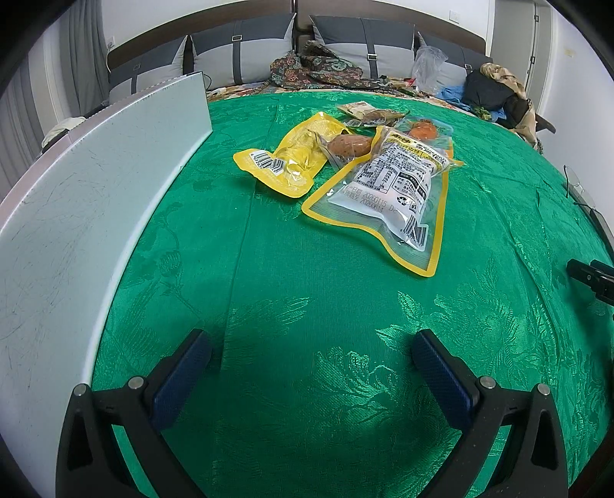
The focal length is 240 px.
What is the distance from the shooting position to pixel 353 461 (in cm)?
7.7

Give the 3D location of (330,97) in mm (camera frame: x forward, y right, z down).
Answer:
(390, 41, -334)

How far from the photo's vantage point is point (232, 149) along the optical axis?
0.24 metres

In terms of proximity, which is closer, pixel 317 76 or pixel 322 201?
pixel 322 201

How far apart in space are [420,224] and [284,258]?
0.319 ft

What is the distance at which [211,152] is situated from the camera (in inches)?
9.63

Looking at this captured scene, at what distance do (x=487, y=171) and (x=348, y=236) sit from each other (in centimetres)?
24.9

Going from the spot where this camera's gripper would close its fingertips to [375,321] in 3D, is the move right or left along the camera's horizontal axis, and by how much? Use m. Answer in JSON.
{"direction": "right", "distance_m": 0.035}

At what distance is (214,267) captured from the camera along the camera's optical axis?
142mm

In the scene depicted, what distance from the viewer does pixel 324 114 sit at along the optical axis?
9.85 inches

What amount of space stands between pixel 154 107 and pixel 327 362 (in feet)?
0.87

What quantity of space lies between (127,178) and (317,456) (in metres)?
0.23

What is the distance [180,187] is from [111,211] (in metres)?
0.08

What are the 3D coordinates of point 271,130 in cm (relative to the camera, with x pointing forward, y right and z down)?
(27.6, -5.0, -17.6)

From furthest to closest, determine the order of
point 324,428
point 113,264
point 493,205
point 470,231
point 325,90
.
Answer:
point 325,90
point 493,205
point 470,231
point 113,264
point 324,428

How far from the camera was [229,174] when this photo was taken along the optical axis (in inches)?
8.17

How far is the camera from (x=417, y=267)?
13.7 centimetres

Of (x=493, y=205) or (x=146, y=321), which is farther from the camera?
(x=493, y=205)

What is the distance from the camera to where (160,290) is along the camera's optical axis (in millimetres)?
131

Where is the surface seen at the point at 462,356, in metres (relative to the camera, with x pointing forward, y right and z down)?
(0.103, 0.084, 0.051)

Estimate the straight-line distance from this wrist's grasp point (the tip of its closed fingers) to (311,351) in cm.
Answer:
2.2

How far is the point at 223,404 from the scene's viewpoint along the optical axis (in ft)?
0.30

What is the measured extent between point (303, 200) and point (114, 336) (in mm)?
170

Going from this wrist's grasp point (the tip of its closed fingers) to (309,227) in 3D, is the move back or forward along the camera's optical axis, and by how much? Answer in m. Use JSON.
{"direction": "forward", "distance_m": 0.030}

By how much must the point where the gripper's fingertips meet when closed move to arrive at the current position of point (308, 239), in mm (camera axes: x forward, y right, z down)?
(23, -1, -50)

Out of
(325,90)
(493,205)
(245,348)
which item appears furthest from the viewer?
(325,90)

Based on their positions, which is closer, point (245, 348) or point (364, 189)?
point (245, 348)
